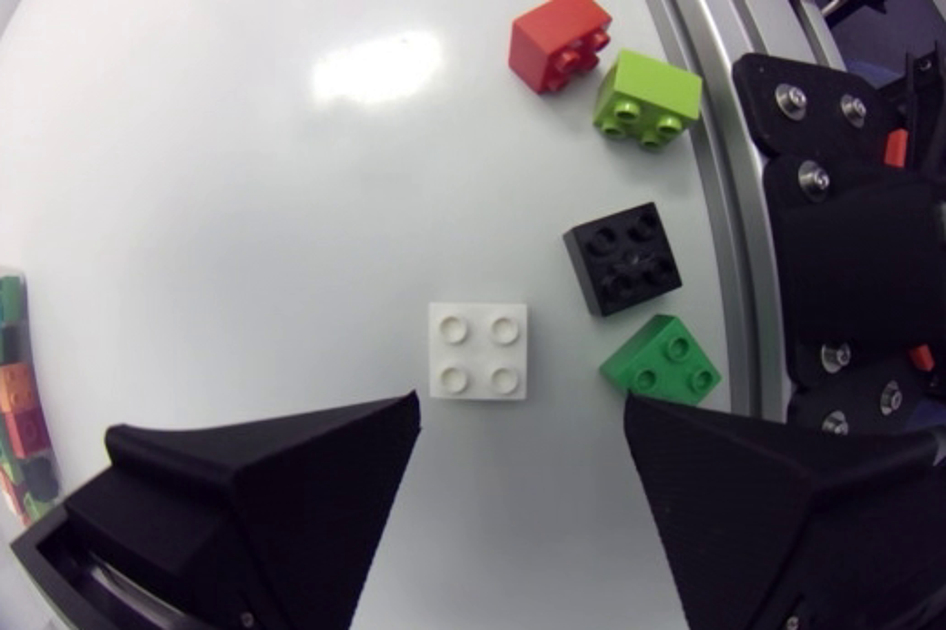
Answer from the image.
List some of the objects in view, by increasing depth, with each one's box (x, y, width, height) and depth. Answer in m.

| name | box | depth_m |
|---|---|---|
| red toy brick | [509, 0, 102, 93] | 0.119 |
| lime green toy brick | [594, 49, 108, 102] | 0.122 |
| white toy brick | [428, 302, 101, 99] | 0.131 |
| black toy brick | [563, 202, 119, 115] | 0.136 |
| green toy brick | [602, 315, 120, 91] | 0.136 |

